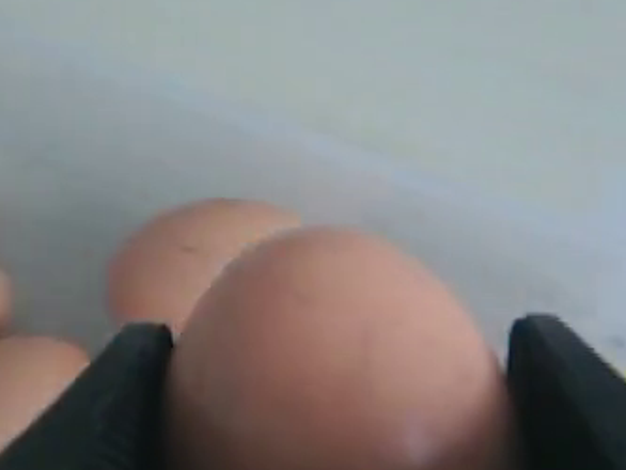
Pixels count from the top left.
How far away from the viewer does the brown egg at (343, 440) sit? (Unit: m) 0.093
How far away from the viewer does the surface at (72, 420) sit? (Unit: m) 0.094
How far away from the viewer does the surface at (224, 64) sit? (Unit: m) 0.312
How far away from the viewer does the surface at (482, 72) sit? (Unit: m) 0.304
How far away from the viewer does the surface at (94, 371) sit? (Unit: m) 0.105
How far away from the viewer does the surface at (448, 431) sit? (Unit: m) 0.096
